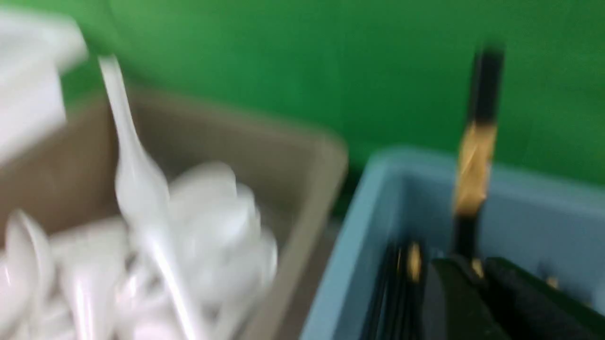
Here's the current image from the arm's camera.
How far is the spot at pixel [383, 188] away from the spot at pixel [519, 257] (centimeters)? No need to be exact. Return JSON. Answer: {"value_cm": 12}
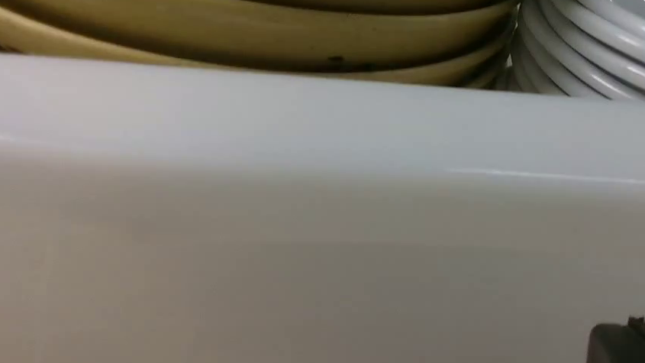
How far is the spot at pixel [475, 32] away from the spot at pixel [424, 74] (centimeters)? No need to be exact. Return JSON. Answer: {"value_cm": 2}
